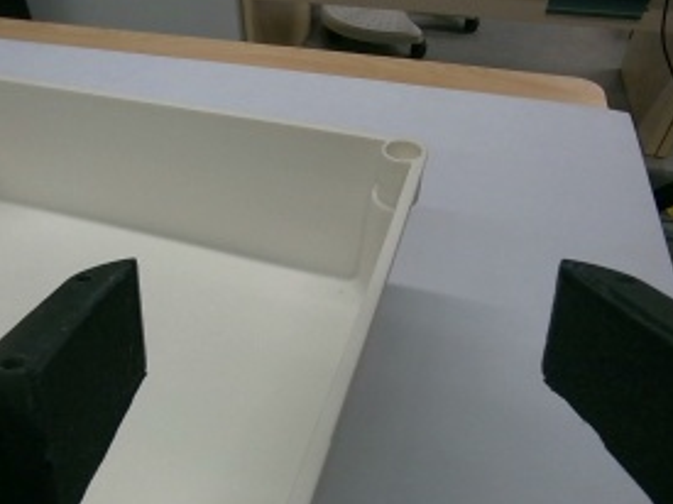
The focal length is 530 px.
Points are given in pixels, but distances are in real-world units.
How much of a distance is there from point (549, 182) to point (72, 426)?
32.9cm

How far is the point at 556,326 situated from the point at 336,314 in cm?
16.4

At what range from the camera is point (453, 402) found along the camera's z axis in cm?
22.8

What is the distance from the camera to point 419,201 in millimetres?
329

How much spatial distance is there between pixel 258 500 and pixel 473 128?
0.977 feet

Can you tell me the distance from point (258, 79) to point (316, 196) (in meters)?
0.23

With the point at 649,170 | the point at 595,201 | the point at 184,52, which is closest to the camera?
the point at 595,201

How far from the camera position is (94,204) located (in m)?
0.30

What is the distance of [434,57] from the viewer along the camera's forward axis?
6.012 feet

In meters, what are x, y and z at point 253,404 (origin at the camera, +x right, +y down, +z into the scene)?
(-0.035, 0.064, 0.220)

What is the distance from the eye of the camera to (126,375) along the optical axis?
0.295 ft

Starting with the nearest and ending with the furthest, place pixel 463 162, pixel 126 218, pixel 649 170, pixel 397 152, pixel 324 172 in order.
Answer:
pixel 397 152
pixel 324 172
pixel 126 218
pixel 463 162
pixel 649 170

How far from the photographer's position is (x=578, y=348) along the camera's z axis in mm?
93

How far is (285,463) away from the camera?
20.1cm

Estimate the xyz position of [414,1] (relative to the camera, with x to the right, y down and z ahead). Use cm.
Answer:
(19.6, -63.5, 136.1)

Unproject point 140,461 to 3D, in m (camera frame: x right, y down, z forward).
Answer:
(-0.076, 0.081, 0.200)

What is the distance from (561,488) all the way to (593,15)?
1.34 meters

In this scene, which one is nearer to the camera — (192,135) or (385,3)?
(192,135)

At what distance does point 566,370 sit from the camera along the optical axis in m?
0.10

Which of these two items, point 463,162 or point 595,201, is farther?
point 463,162

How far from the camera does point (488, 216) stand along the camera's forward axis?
32.0 cm

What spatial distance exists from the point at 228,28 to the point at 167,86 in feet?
3.85

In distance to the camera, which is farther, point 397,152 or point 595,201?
point 595,201
